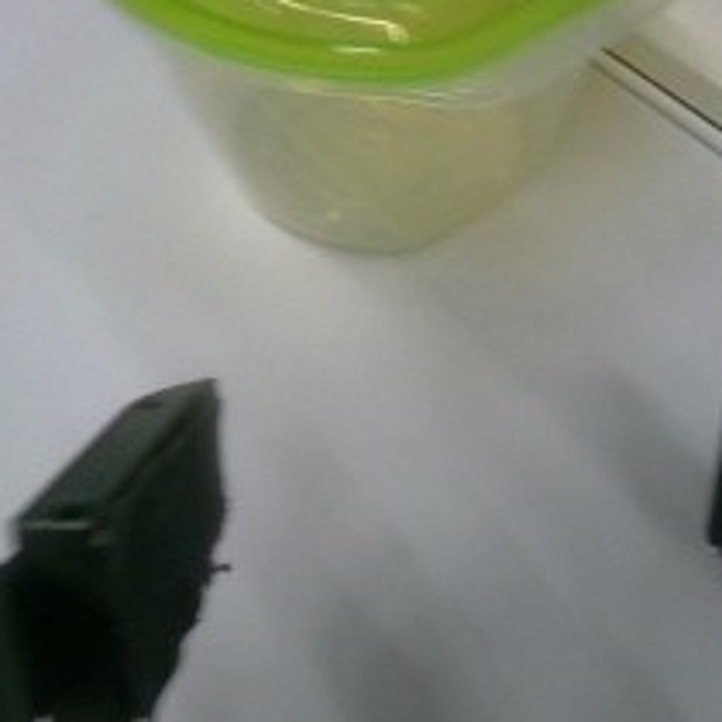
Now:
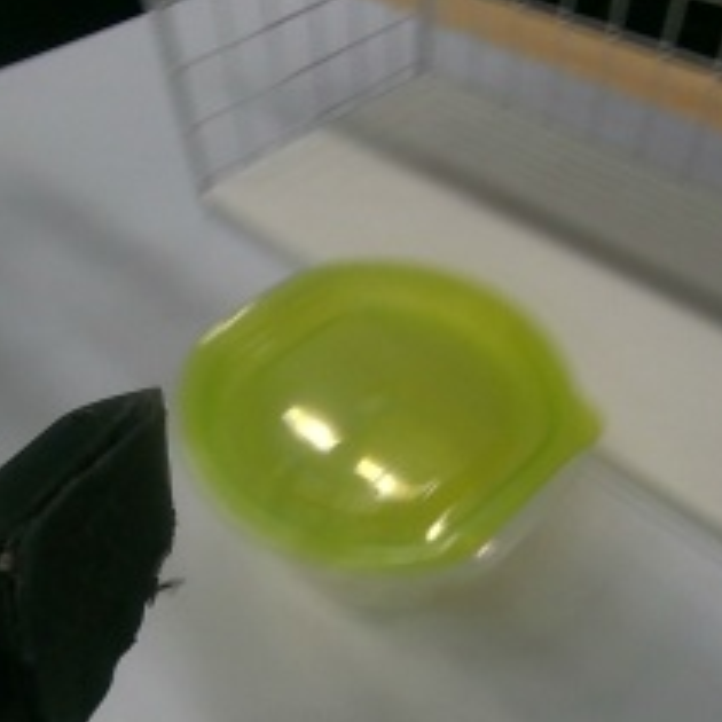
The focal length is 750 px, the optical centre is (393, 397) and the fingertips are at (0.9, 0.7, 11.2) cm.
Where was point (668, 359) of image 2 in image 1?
out of view
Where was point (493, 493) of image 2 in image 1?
[491, 17]
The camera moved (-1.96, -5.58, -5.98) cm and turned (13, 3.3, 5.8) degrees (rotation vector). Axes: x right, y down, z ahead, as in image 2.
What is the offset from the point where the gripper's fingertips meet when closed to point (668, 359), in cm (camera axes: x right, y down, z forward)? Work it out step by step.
Same point in image 1: out of view, so can't triangulate
Depth by eye ≈ 27.2 cm
Right of the camera = (x − centre x) × depth / focal length = (668 − 393) × 27.2 / 750 = 10.0 cm
Down from the camera = (y − centre y) × depth / focal length = (359 − 397) × 27.2 / 750 = -1.4 cm
From the fingertips = (right, down, depth) − fingertips = (10.0, -1.4, 27.2) − (0.9, 0.7, 11.2) = (9.1, -2.1, 16.0) cm
Would the fingertips close on that exact spot? no
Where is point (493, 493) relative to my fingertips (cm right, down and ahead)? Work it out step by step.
Same point in image 1: (491, 17)
Lens distortion: small
Without the rotation = (491, 17) rotated by (-13, -3.3, -5.8) degrees = (414, 208)
Shift in y = 208 − 493 = -285 px
Pixels from centre = 208 − 397 = -189 px
Depth = (focal length × move down − pixels from centre × move ahead) / shift = (750 × (-5.58) − (-189) × (-5.98)) / (-285) = (-4185 − 1130.22) / (-285) = -5315.22 / (-285) = 18.6 cm
Right of the camera = (x − centre x) × depth / focal length = (493 − 393) × 18.6 / 750 = 2.5 cm
Down from the camera = (y − centre y) × depth / focal length = (493 − 397) × 18.6 / 750 = 2.4 cm
From the fingertips = (right, down, depth) − fingertips = (2.5, 2.4, 18.6) − (0.9, 0.7, 11.2) = (1.6, 1.7, 7.4) cm
Would the fingertips close on that exact spot? no
